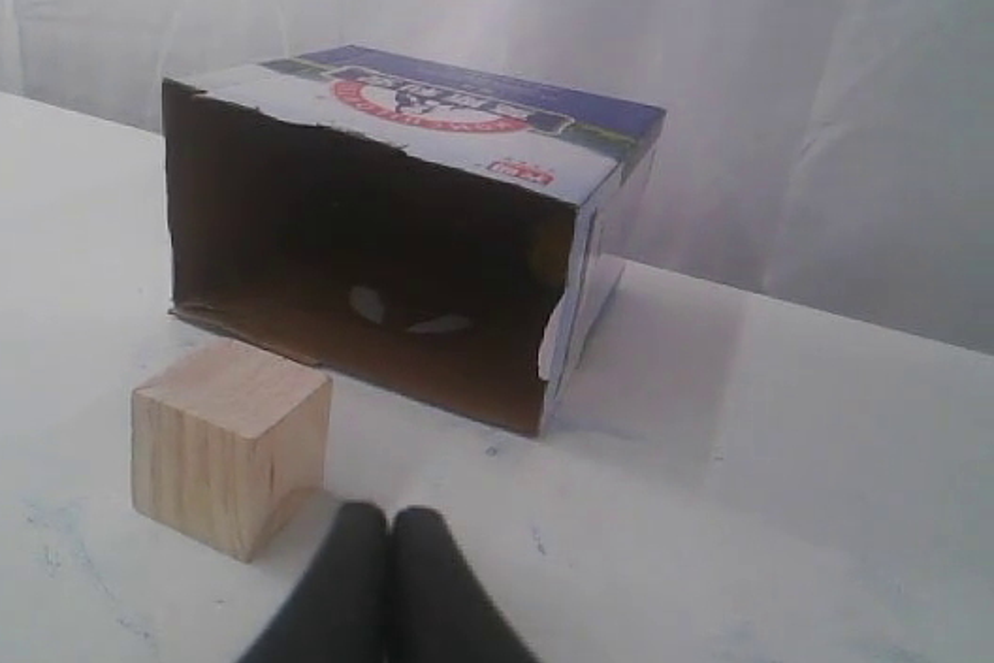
measured fingertip distance to the wooden cube - 245 mm.
